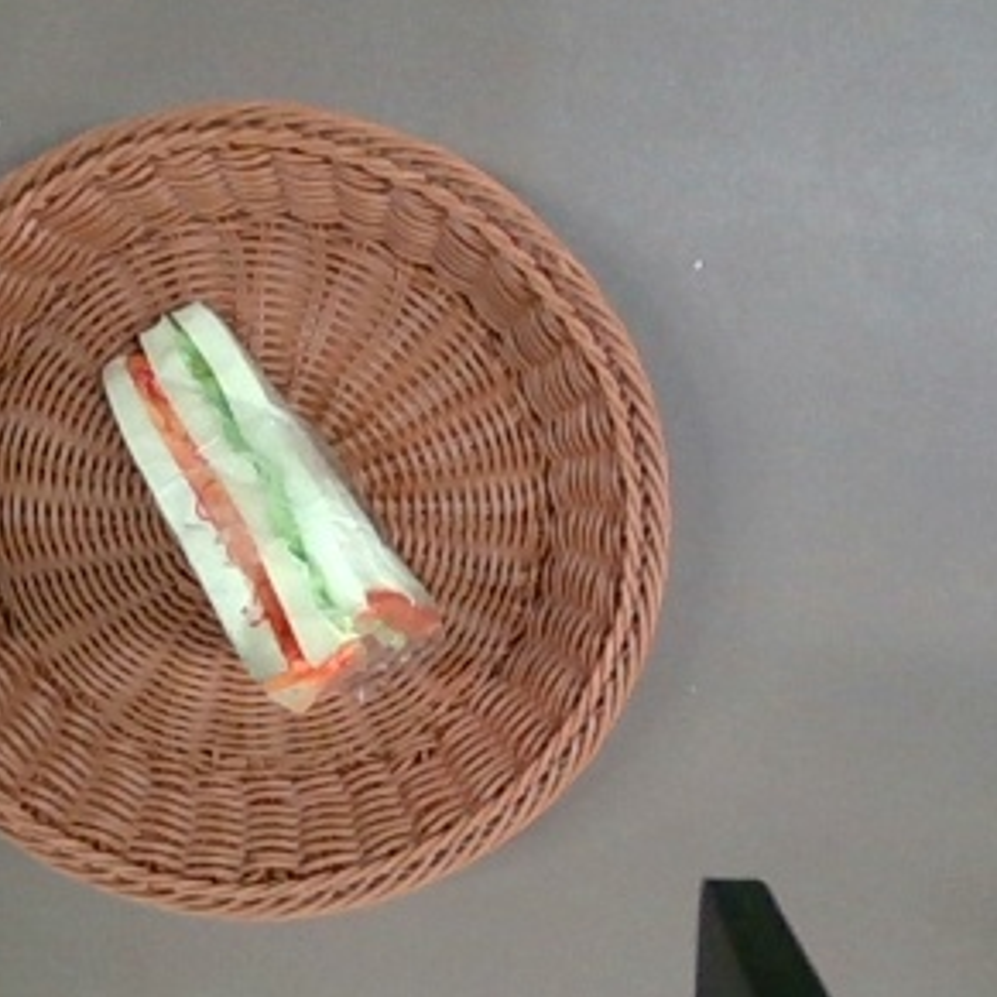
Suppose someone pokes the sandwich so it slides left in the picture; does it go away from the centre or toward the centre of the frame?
Away from the centre
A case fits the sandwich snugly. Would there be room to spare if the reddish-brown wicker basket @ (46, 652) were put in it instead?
No
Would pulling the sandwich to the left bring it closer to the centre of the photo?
No
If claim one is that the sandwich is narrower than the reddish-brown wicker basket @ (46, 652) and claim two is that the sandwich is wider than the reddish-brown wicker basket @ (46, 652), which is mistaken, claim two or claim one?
Claim two
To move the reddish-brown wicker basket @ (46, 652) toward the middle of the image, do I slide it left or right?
Right
